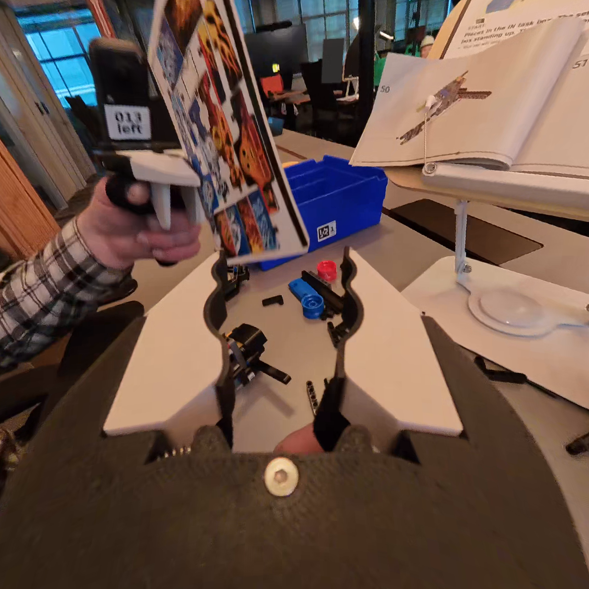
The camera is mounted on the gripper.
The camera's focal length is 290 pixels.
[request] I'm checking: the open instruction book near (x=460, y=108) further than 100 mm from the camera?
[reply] yes
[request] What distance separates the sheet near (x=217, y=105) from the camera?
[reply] 139 mm
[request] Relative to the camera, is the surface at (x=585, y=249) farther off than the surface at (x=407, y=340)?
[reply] yes
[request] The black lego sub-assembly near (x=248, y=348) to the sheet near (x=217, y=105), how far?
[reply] 223 mm
